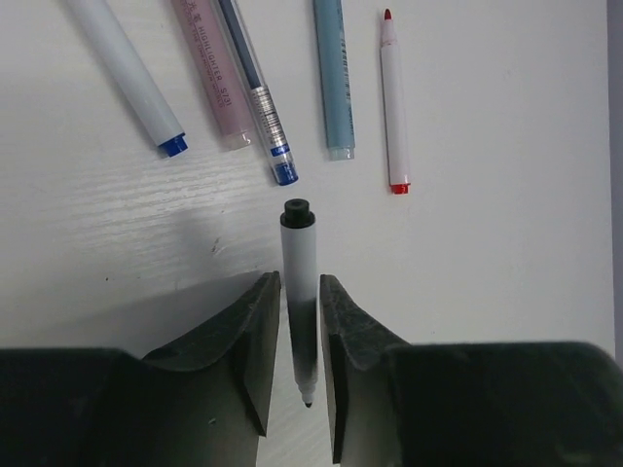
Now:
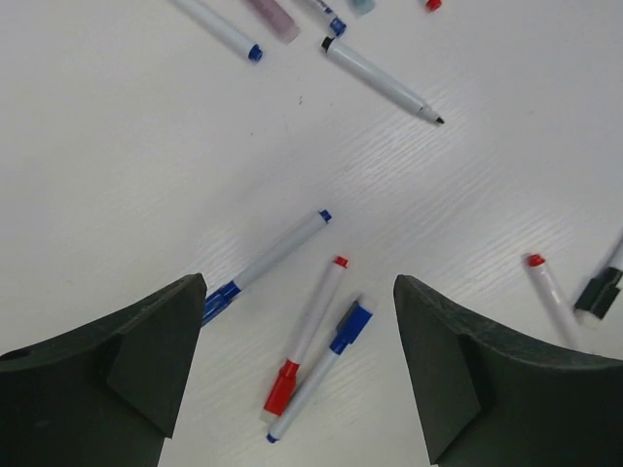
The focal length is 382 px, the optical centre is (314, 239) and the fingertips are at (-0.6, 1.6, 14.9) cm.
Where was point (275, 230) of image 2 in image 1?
out of view
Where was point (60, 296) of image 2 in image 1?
out of view
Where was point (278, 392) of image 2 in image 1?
out of view
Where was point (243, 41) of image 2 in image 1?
[167, 119]
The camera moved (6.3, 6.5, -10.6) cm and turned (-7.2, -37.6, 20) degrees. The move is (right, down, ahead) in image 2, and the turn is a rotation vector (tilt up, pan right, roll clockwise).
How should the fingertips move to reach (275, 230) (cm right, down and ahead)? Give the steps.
In image 1: out of view, so can't triangulate
Depth: about 23.7 cm
Right of the camera = (x - centre x) * depth / focal length = (275 - 314) * 23.7 / 382 = -2.4 cm
Down from the camera = (y - centre y) * depth / focal length = (230 - 239) * 23.7 / 382 = -0.6 cm
From the fingertips = (right, down, depth) - fingertips = (-2.4, -0.6, 23.7) - (-0.6, 1.6, 14.9) = (-1.8, -2.2, 8.8) cm
Between the fingers? no
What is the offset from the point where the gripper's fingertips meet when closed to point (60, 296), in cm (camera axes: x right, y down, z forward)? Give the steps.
In image 1: out of view, so can't triangulate
Depth: about 23.7 cm
Right of the camera: about -15.9 cm
Down from the camera: about 3.6 cm
From the fingertips = (right, down, depth) - fingertips = (-15.9, 3.6, 23.7) - (-0.6, 1.6, 14.9) = (-15.3, 2.0, 8.8) cm
Between the fingers? no
